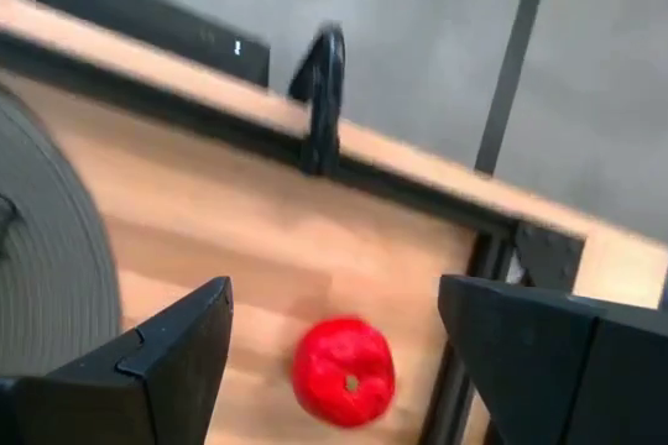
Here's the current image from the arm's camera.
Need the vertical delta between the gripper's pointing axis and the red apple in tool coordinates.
down by 105 mm
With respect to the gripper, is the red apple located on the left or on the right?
right
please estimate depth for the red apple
231 mm
